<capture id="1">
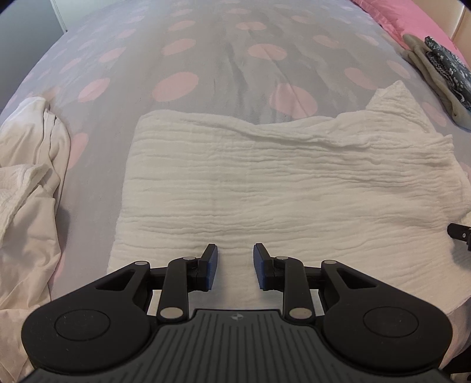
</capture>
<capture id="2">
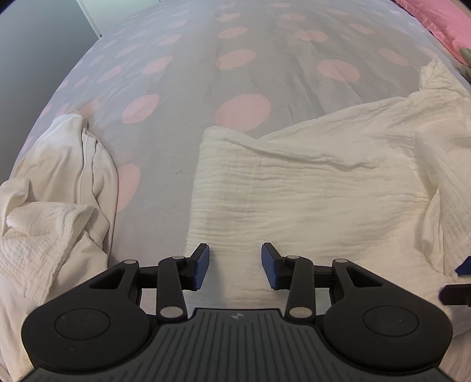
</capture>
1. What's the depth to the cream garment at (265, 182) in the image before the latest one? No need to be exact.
Roughly 8 inches.
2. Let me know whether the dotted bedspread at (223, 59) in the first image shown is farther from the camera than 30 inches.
No.
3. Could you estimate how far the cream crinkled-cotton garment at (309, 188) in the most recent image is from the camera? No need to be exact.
Roughly 7 inches.
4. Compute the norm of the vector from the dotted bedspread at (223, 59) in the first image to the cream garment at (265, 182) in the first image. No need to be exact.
Roughly 11 inches.
